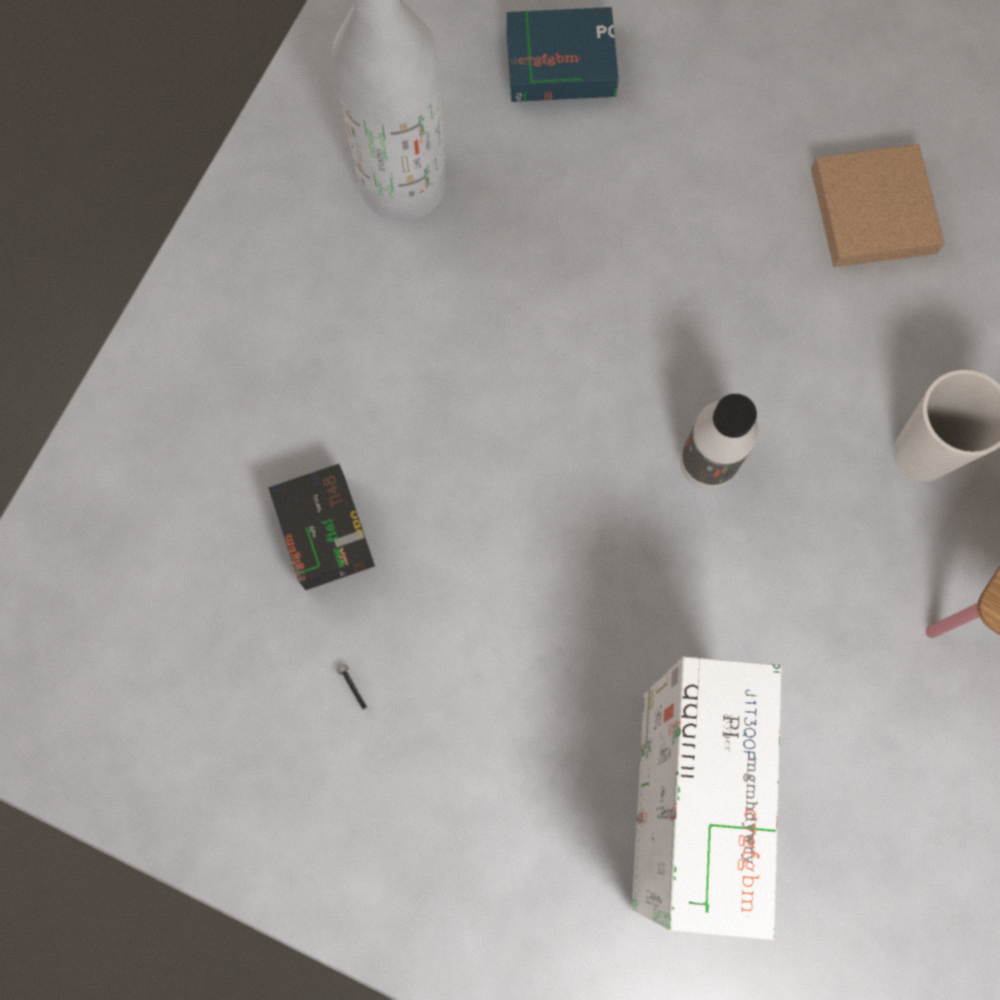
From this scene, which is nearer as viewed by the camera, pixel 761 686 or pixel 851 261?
pixel 761 686

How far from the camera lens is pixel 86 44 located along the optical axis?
1872mm

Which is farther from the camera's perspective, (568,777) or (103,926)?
(103,926)

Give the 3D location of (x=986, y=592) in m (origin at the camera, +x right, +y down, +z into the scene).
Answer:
(0.332, 0.063, 0.855)

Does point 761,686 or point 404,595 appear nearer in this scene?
point 761,686

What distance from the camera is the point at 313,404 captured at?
1.034 metres

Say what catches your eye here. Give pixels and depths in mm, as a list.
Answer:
- bottle (719, 442): 922 mm

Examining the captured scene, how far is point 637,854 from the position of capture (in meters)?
0.924

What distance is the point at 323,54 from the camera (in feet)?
3.676

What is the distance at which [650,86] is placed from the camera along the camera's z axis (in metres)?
1.113

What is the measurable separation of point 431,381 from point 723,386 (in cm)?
24.3

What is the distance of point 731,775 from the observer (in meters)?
0.750

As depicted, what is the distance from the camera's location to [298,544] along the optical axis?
0.965 meters

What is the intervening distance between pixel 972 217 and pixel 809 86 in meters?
0.184

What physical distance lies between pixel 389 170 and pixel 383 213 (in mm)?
78

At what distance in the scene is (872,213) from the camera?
3.471 feet

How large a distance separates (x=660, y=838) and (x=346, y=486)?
1.192 ft

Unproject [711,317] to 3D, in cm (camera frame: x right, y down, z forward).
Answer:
(17.8, -15.4, 105.6)
